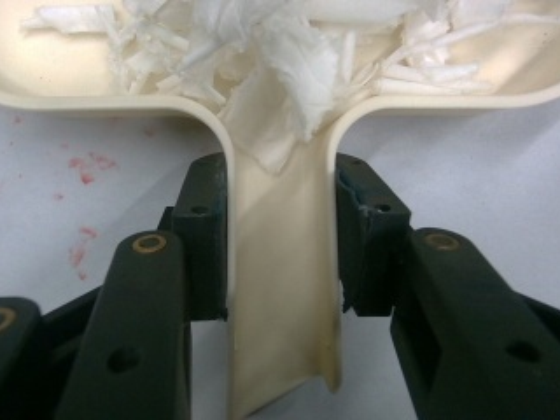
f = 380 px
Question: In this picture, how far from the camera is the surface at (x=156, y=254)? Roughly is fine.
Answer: approximately 0.07 m

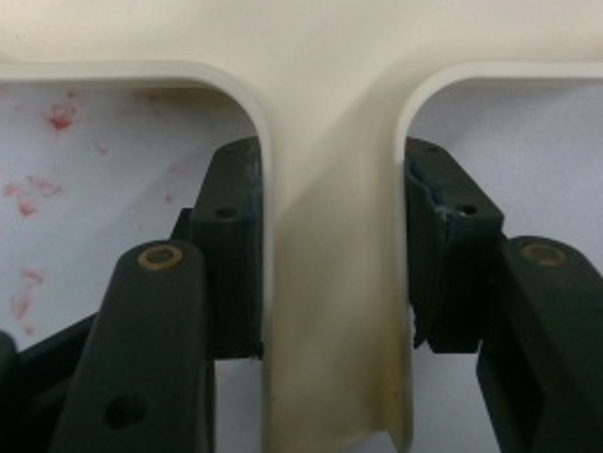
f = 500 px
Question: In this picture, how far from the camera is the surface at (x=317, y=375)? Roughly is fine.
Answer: approximately 0.10 m

